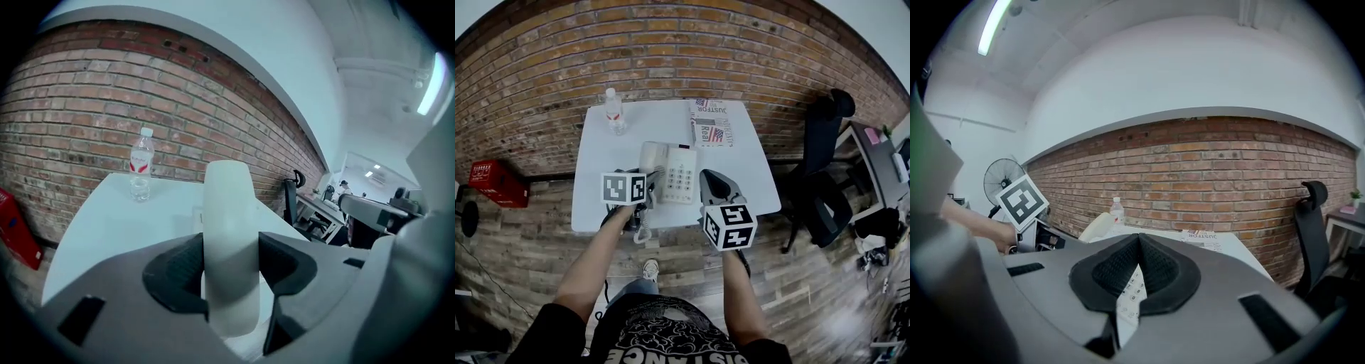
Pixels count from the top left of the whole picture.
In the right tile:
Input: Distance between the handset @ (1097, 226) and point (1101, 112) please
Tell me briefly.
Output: Approximately 750 millimeters.
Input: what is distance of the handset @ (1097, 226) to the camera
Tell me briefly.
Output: Somewhere near 212 millimeters.
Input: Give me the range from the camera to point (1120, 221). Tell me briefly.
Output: 502 millimeters from the camera.
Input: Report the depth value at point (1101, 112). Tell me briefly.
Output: Depth: 657 millimeters.
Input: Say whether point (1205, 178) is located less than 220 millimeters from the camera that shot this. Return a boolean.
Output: false
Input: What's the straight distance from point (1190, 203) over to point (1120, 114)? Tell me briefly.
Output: approx 680 millimeters
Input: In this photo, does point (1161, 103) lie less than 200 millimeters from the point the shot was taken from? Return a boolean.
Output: false
